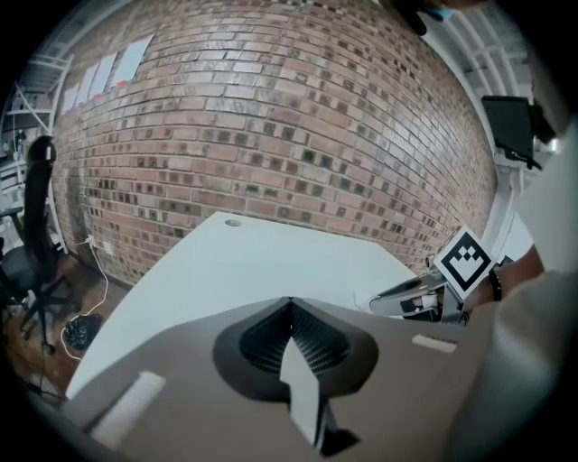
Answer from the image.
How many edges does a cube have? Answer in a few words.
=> Twelve edges
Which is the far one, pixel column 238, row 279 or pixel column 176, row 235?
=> Pixel column 176, row 235
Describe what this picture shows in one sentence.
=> A fisheye view from a gripper shows a white table against a brick wall, with a black office chair on the left and a black-and-white square marker near a person's arm on the right.
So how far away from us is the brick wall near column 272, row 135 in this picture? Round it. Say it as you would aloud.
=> Forty-four centimetres
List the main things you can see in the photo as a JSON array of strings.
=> ["wall", "white table", "office chair", "black-and-white square marker", "gripper fingers", "white cable", "black screen", "papers on the wall"]
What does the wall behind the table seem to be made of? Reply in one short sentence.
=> It seems to be made of bricks.
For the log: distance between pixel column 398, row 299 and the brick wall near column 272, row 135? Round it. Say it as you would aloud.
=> Fifty-seven centimetres
